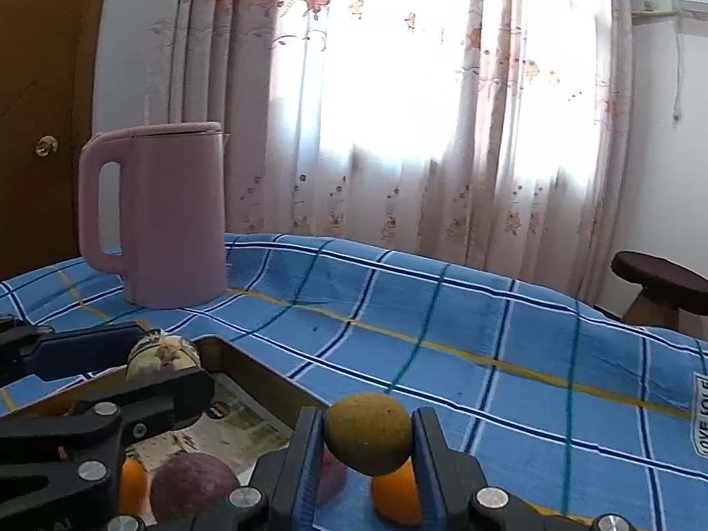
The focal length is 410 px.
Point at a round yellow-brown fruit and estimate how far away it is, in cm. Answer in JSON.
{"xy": [367, 427], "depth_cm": 10.9}
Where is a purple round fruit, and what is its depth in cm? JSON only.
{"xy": [186, 482], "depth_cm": 17.2}
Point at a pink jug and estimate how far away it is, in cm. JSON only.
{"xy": [172, 205], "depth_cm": 41.1}
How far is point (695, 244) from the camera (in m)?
1.74
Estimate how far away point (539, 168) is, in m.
1.64
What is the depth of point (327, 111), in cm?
107.3
